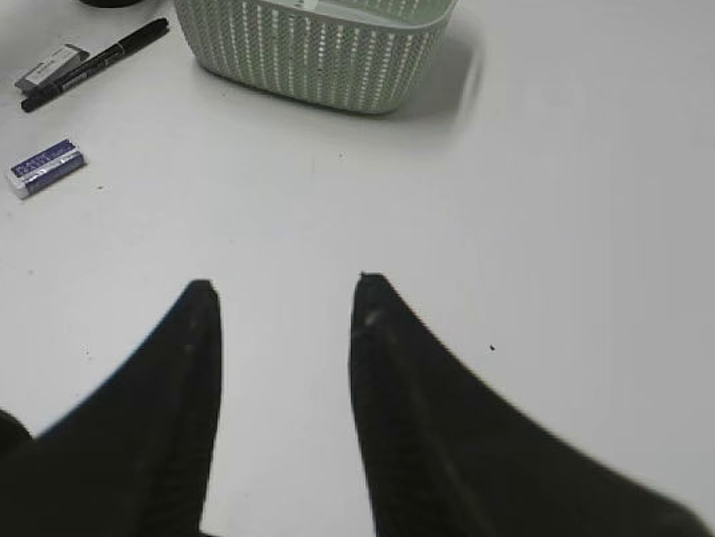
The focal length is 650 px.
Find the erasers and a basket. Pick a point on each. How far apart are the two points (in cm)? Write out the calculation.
Erasers: pixel (46, 164), depth ≈ 43.1 cm
Basket: pixel (320, 42), depth ≈ 42.9 cm
Gap in the image plane ≈ 19.7 cm
Depth gap = 43.1 − 42.9 = 0.2 cm
Distance = √(gap in the image plane² + depth gap²) = √(19.7² + 0.2²) = 19.7 cm
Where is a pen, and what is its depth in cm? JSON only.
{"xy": [92, 64], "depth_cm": 50.2}
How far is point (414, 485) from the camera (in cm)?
7.4
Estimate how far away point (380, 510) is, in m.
0.10
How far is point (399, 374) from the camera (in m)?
0.09
